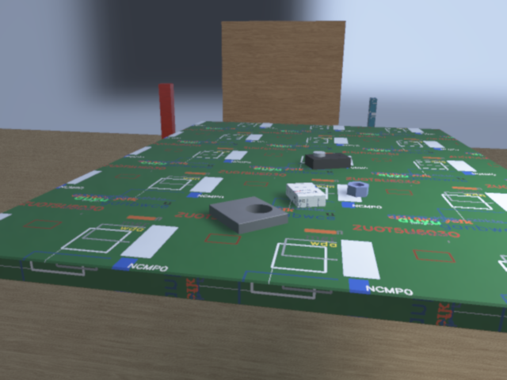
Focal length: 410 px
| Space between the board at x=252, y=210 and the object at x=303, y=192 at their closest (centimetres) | 4.9 |
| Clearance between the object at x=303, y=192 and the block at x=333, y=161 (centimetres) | 16.1 |
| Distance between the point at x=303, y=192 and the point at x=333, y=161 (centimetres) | 24.3 |
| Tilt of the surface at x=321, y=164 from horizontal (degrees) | 90 |
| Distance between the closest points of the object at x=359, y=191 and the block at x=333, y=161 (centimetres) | 15.2 |
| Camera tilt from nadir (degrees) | 73 |
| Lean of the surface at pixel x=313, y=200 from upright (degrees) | 0 |
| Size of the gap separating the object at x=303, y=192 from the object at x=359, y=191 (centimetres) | 5.6 |
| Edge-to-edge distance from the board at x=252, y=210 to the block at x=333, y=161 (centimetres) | 25.1 |
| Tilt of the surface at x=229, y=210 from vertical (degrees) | 90 |
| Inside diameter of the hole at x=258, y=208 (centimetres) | 3.8 |
